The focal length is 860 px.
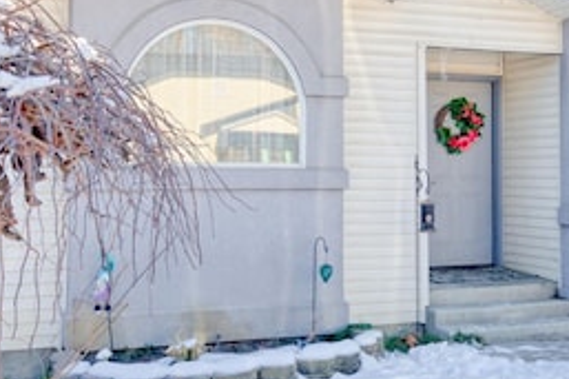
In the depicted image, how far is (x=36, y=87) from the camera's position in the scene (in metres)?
3.11

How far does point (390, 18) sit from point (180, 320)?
3018 millimetres

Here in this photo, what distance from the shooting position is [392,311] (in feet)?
24.6

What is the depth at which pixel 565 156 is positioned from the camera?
7814 mm

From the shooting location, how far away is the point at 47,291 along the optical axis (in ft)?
22.5

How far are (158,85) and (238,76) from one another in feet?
1.98

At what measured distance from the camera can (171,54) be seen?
6.77 metres

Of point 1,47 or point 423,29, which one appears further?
point 423,29

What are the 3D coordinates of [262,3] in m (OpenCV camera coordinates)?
(-0.17, -1.46, 6.81)

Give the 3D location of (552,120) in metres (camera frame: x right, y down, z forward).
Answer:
(2.57, -0.65, 8.02)

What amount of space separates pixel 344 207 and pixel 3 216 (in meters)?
3.93

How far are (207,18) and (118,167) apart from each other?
3575 mm

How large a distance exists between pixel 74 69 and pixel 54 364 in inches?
140

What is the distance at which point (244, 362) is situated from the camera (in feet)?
20.2

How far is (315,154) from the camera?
6956mm

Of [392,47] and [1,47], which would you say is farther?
[392,47]

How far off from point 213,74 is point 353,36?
129 centimetres

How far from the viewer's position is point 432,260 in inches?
346

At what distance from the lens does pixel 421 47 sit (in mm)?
7482

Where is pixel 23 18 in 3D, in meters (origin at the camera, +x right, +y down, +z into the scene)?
(-0.95, -0.64, 3.35)
